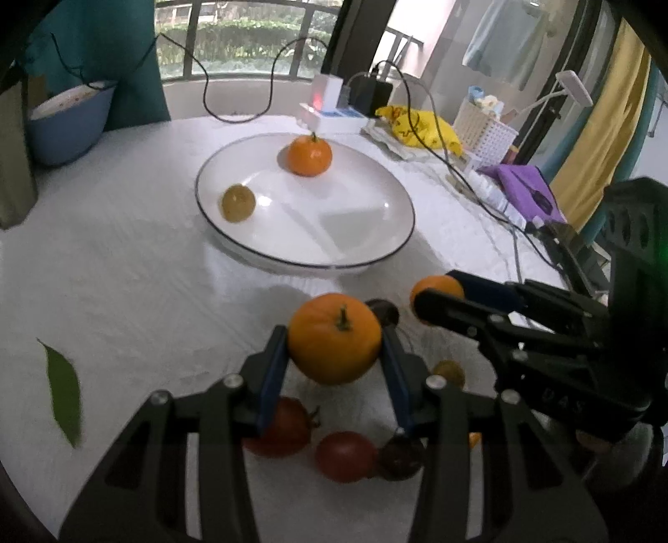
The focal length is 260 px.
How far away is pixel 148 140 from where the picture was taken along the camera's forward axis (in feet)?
0.751

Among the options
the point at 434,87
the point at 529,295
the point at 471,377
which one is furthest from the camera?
the point at 434,87

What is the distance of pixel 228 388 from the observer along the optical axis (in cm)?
7.2

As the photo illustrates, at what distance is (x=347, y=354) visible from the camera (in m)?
0.098

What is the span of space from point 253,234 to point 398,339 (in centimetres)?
12.1

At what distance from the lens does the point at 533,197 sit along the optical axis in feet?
1.133

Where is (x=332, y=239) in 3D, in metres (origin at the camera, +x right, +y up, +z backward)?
(0.001, 0.023, -0.192)

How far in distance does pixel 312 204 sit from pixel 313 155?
0.157 feet

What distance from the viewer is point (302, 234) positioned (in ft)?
0.616

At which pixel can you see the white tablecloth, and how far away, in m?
[125, 292], 0.122 m

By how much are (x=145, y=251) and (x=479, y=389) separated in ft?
0.836

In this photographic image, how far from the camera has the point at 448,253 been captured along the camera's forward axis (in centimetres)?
22.7

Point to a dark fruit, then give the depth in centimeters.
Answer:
(401,457), 9.4 centimeters

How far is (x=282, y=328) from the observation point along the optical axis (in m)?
0.113

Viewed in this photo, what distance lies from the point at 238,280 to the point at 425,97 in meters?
2.127

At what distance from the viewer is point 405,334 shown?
161 mm

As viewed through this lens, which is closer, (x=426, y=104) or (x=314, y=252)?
(x=314, y=252)

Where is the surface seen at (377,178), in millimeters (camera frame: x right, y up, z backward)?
(45, 88, -237)

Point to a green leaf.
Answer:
(62, 393)

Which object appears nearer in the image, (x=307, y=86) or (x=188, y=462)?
(x=188, y=462)
